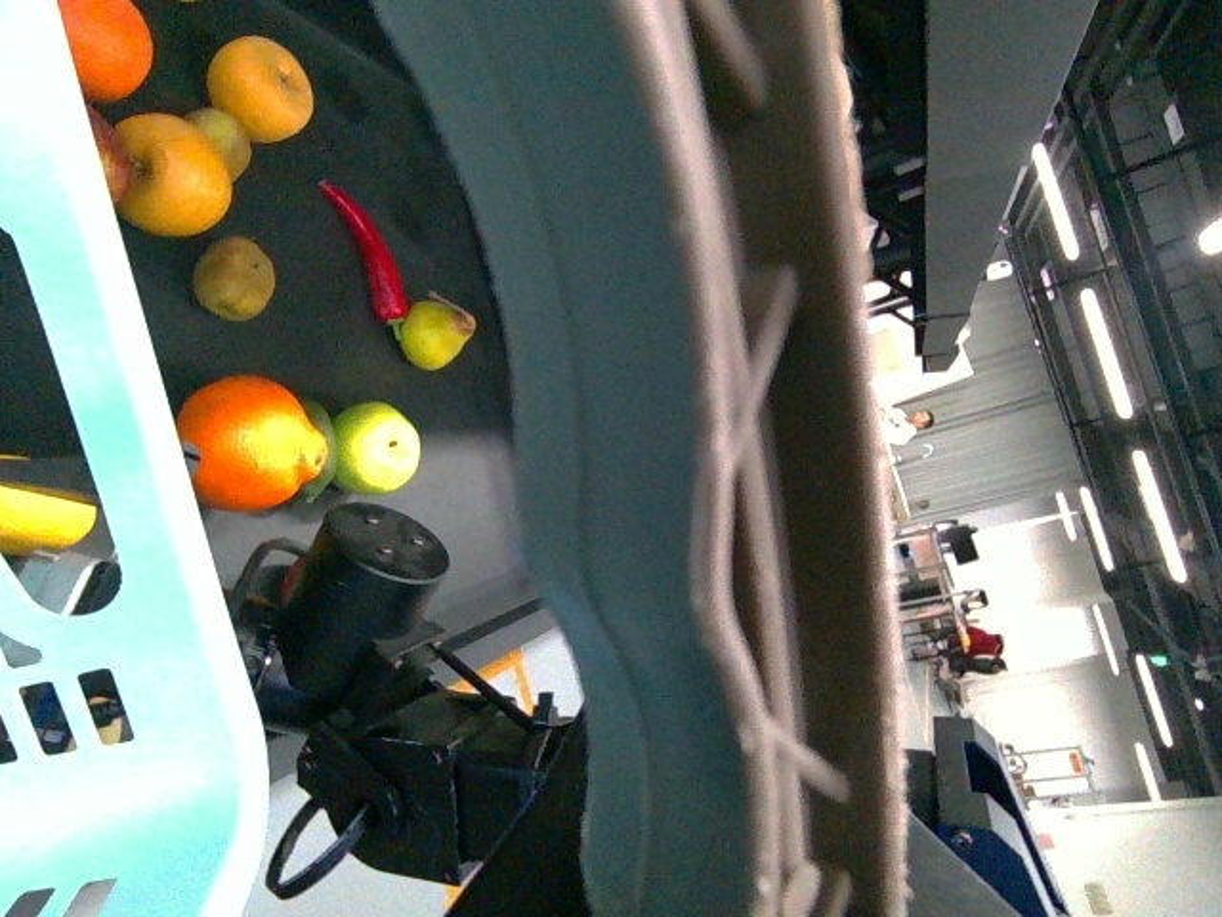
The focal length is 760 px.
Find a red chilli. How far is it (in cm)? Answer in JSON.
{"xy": [365, 249], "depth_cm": 74.1}
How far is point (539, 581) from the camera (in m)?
0.067
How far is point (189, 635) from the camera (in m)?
0.198
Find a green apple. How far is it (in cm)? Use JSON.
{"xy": [377, 444], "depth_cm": 61.2}
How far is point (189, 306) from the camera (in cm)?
54.3
